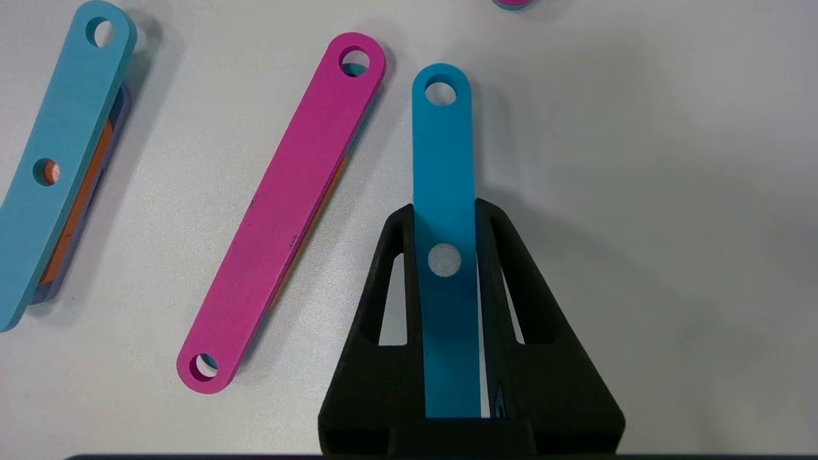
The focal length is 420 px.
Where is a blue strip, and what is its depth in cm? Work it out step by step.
Position in the image: (89, 71)
Opposite edges: (23, 155), (82, 178)
Size in pixels = sqrt((82 - 23)^2 + (178 - 155)^2) = 63 px
Real size ≈ 2.1 cm
Distance = focal length * real size / size in pixels = 420 * 2.1 / 63 = 14.0 cm
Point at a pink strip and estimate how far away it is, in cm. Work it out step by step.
Position in the image: (339, 94)
Opposite edges: (195, 390), (367, 36)
Size in pixels = sqrt((367 - 195)^2 + (390 - 36)^2) = 394 px
Real size ≈ 13.0 cm
Distance = focal length * real size / size in pixels = 420 * 13.0 / 394 = 13.9 cm
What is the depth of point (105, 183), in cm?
14.9
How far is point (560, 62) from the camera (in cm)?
13.8
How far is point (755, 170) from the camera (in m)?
0.14
